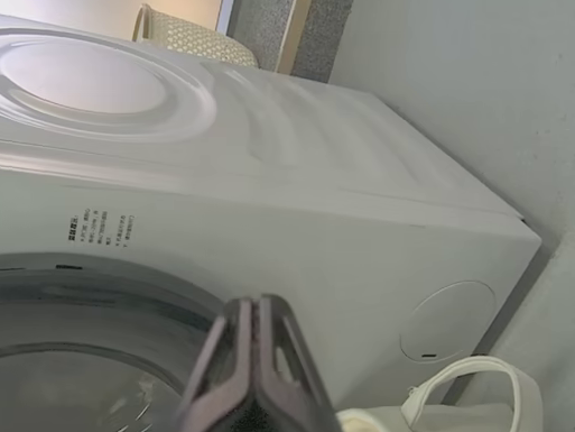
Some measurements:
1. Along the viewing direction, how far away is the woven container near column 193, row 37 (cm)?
106.0 centimetres
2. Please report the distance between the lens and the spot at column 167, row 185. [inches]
16.8 inches
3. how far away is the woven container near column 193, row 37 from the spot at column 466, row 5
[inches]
20.3 inches
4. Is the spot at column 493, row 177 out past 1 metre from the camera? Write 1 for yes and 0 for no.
0
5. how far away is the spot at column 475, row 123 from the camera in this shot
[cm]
72.6 centimetres
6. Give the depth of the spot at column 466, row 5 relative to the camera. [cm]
77.5 centimetres
